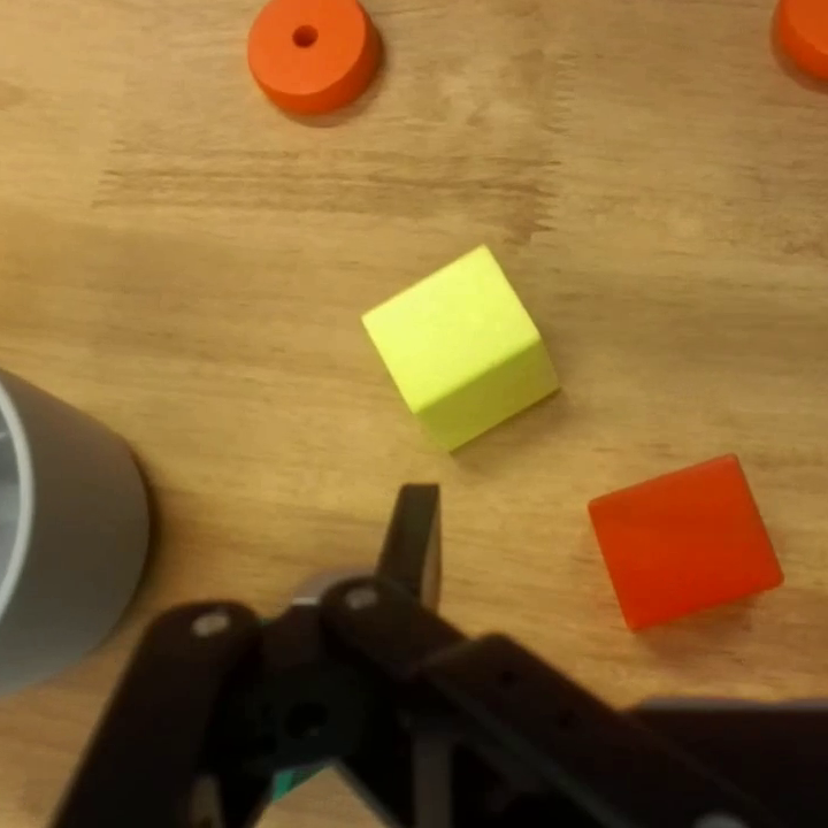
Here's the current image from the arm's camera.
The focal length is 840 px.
Grasp planning: width of the yellow cube at (453, 331) in centimeters? Round it. Just the number.
3

Could you tell me the width of the orange block at (679, 524) in centimeters? Round it. Just the number.
3

